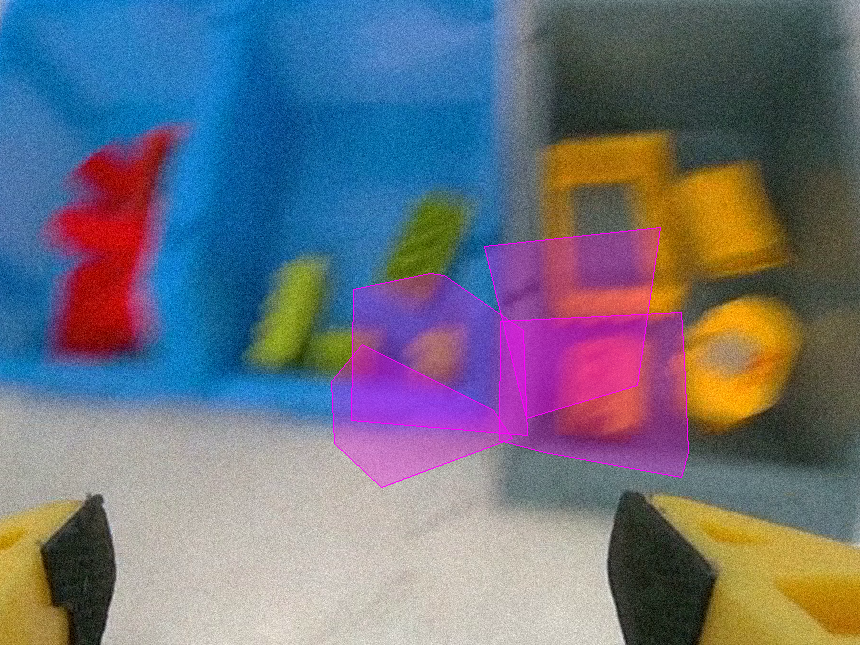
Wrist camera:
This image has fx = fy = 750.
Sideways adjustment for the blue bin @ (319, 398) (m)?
0.017 to the left
